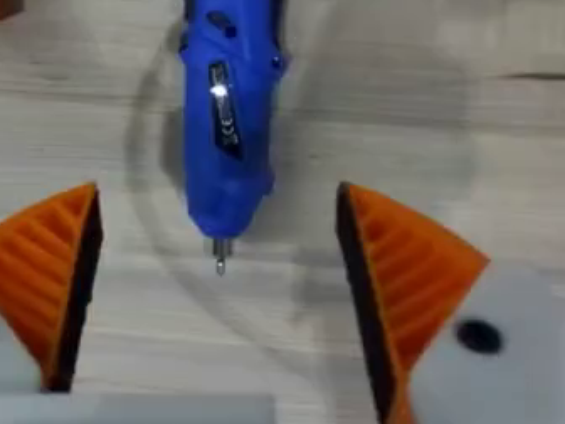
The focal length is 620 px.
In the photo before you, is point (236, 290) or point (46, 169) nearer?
point (46, 169)

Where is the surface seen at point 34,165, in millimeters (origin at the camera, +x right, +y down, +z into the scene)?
(-148, -27, 352)

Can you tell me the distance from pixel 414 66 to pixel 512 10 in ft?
0.19

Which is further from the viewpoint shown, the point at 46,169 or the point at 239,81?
the point at 46,169

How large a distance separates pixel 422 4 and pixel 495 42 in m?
0.04

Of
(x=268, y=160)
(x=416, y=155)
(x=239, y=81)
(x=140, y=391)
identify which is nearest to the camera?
(x=239, y=81)

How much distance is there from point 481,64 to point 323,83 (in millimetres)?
86

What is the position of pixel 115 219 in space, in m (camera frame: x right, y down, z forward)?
(-0.101, 0.005, 0.365)

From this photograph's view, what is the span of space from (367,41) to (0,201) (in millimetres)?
235

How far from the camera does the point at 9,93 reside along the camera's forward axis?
339mm

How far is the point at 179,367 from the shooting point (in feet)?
1.30

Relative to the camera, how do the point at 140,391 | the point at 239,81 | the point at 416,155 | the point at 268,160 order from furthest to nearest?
the point at 140,391 → the point at 416,155 → the point at 268,160 → the point at 239,81

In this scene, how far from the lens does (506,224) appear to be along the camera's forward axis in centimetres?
37.7

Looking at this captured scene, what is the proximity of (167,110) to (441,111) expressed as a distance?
0.15 metres

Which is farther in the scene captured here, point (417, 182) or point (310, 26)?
point (417, 182)

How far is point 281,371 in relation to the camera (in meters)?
0.40

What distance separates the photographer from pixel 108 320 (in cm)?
38.4

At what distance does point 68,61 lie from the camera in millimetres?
336

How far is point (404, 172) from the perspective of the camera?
1.199 ft

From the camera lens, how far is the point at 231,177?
12.43 inches

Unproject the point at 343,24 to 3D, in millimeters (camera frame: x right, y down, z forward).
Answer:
(33, -103, 339)

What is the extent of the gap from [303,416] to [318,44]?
23.4 cm

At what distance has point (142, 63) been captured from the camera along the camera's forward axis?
0.34m
